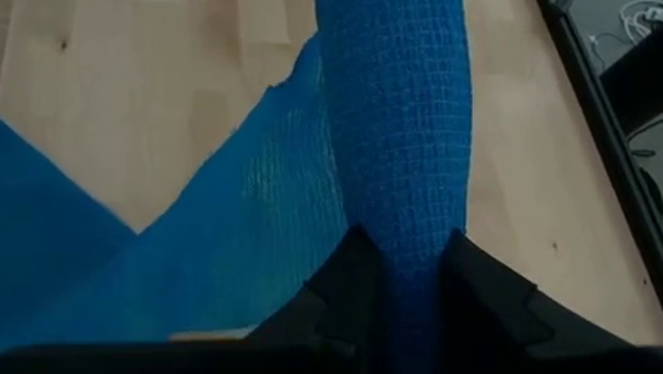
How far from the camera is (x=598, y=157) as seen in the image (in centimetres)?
46.2

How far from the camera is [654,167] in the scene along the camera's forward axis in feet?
5.131

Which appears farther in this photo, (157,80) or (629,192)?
(629,192)

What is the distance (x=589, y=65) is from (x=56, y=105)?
502mm

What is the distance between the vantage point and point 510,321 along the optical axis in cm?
6.4

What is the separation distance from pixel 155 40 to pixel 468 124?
358mm

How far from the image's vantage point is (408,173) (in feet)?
0.311

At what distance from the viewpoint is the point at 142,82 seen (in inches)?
14.86

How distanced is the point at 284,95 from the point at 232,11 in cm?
31.0

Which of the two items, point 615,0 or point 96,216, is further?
point 615,0

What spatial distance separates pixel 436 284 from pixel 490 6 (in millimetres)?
501

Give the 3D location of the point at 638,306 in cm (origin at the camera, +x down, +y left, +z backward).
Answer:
(10.3, -26.5, -40.2)

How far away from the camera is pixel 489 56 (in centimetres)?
48.1

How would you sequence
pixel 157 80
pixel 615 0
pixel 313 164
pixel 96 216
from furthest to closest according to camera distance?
pixel 615 0 → pixel 157 80 → pixel 96 216 → pixel 313 164

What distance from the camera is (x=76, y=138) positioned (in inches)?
13.70

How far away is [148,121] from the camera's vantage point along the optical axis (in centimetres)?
36.6

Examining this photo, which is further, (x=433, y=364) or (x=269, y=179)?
(x=269, y=179)

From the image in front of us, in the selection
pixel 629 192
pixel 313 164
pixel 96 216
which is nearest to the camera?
pixel 313 164

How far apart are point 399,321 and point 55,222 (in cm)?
29.7

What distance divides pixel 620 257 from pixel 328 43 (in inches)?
16.48

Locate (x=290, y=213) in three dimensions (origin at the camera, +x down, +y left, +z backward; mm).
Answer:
(8, 12, -148)

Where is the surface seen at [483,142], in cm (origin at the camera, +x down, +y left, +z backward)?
(-4.1, -14.1, -43.4)

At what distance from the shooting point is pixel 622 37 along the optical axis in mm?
1861
